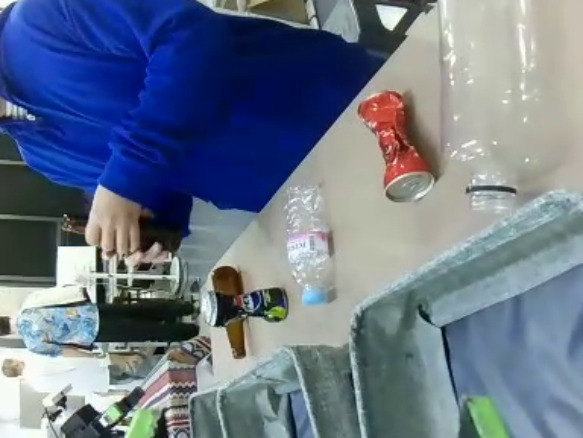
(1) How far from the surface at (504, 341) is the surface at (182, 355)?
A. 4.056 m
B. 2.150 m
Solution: B.
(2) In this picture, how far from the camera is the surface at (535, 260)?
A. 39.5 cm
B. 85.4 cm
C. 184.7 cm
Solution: A.
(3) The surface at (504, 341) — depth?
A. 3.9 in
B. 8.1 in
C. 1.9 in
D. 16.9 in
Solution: D.
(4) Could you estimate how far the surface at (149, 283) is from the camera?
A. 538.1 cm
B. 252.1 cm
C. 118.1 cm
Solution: A.
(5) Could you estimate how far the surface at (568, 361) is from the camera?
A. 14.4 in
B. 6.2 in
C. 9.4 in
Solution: A.
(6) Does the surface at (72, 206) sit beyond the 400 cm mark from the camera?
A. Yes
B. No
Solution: A.
